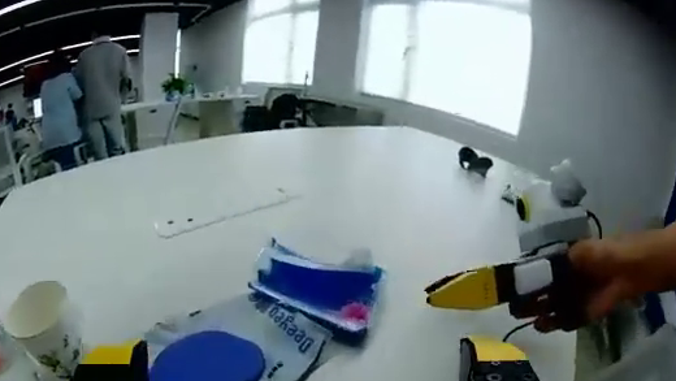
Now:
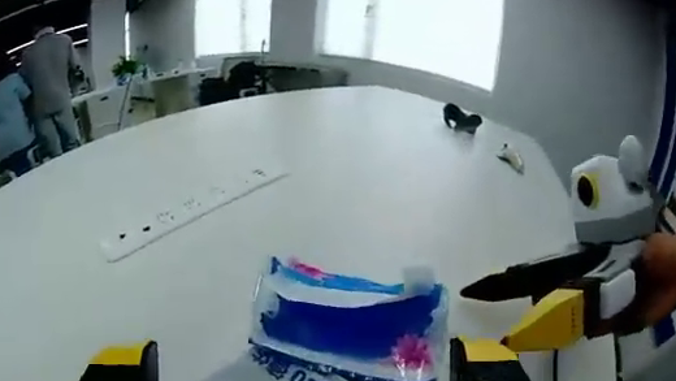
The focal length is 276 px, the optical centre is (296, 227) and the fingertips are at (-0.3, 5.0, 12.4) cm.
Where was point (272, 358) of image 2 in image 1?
[261, 299]
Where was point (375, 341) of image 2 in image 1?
[330, 297]
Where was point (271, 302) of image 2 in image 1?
[267, 263]
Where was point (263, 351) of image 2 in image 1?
[256, 295]
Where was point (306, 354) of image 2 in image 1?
[283, 298]
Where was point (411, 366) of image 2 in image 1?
[353, 319]
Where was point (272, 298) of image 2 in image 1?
[268, 261]
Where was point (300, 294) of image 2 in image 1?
[286, 258]
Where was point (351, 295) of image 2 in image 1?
[319, 265]
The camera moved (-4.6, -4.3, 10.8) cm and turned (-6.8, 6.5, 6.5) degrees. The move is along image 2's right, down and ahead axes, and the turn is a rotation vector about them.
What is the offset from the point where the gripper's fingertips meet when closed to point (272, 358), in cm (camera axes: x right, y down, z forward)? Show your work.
Match in image 1: (261, 299)
Lens distortion: too large to triangulate
Depth by eye: about 17.4 cm
Right of the camera: about -1.6 cm
Down from the camera: about 9.0 cm
From the fingertips = (right, down, depth) - fingertips = (-1.6, 9.0, 17.4) - (-0.3, 5.0, 12.4) = (-1.3, 4.0, 5.0) cm
If I closed now, would that point be between the fingertips? no
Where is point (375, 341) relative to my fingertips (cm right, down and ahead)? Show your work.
Match in image 1: (330, 297)
Lens distortion: too large to triangulate
Depth by eye: about 16.7 cm
Right of the camera: about 5.2 cm
Down from the camera: about 7.5 cm
From the fingertips = (right, down, depth) - fingertips = (5.2, 7.5, 16.7) - (-0.3, 5.0, 12.4) = (5.5, 2.5, 4.3) cm
If I closed now, would that point be between the fingertips? no
